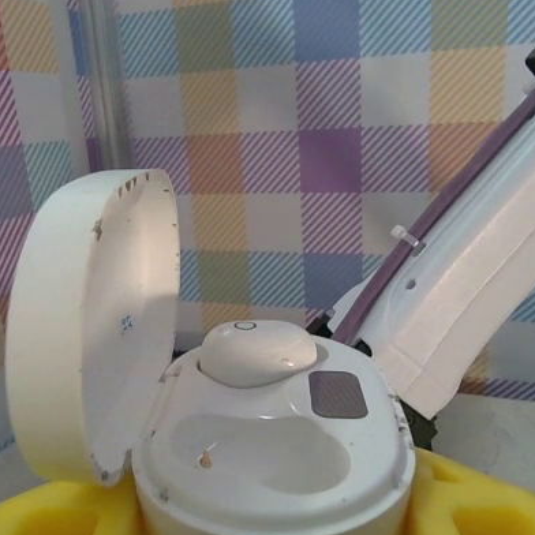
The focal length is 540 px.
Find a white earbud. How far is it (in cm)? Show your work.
Pixel: (243, 354)
Edge pixels: (201, 354), (317, 354)
Apparent size = 317 − 201 = 116 px
Real size ≈ 1.9 cm
Distance from the camera = focal length × real size / apparent size = 540 × 1.9 / 116 = 8.8 cm
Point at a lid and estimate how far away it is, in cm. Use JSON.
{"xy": [58, 401], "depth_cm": 5.6}
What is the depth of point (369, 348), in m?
0.242
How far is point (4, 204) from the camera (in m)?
0.658
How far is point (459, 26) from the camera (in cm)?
65.1
